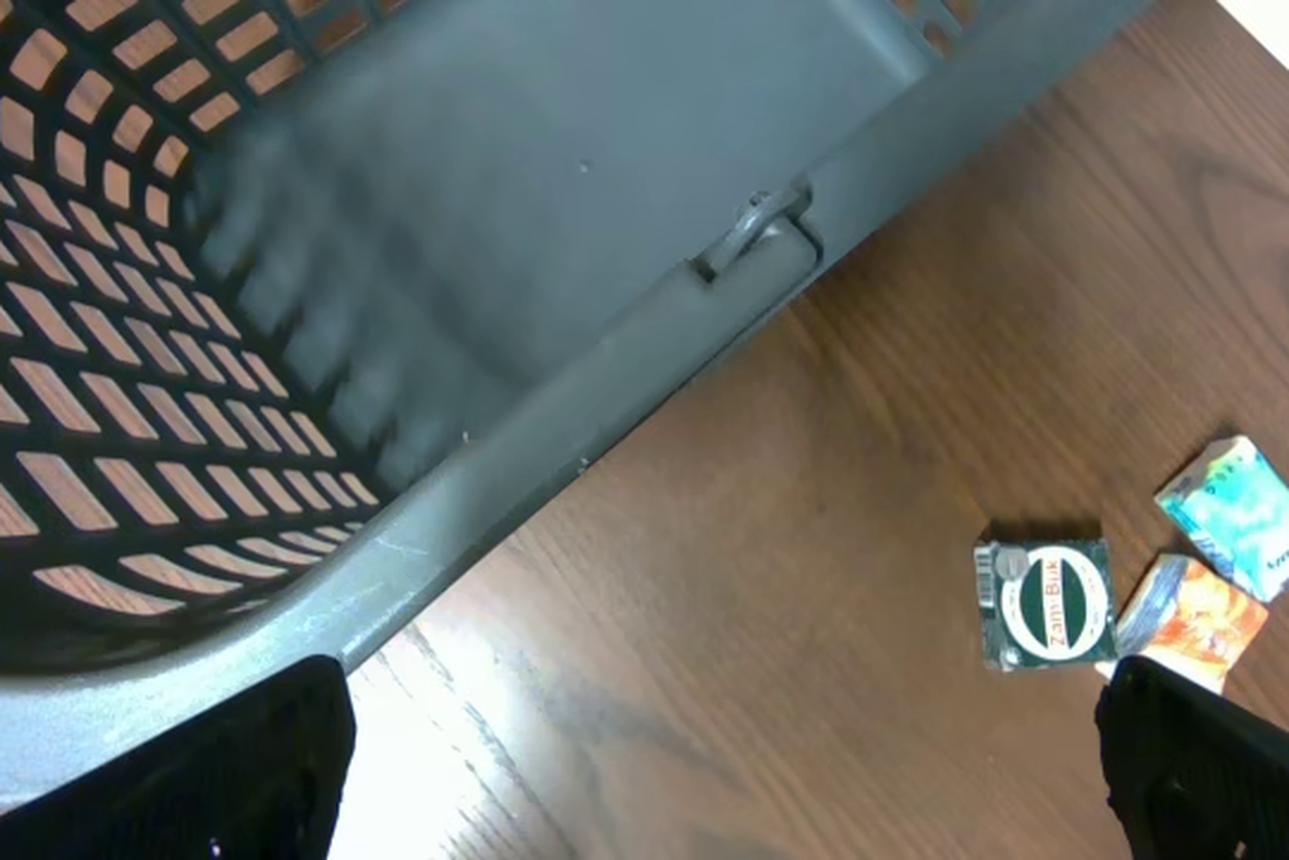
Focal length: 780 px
Prompt: in the frame, does the grey basket at column 349, row 278 sit left or right of the green packet at column 1044, row 581? Answer in JSON.
Response: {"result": "left"}

Prompt: Quick one: the green packet at column 1044, row 581 wider than 9 cm? Answer in JSON.
Response: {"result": false}

Prompt: To head to the green packet at column 1044, row 581, should the grey basket at column 349, row 278 move down or up in the image? Answer in JSON.
Response: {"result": "down"}

Prompt: one word, left or right: which side of the mint-green packet at column 1225, row 500 is the grey basket at column 349, row 278 on in the picture? Answer in JSON.
Response: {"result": "left"}

Prompt: Which way, up or down in the image, would the grey basket at column 349, row 278 have to slide to end up at the mint-green packet at column 1225, row 500? Answer in JSON.
Response: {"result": "down"}

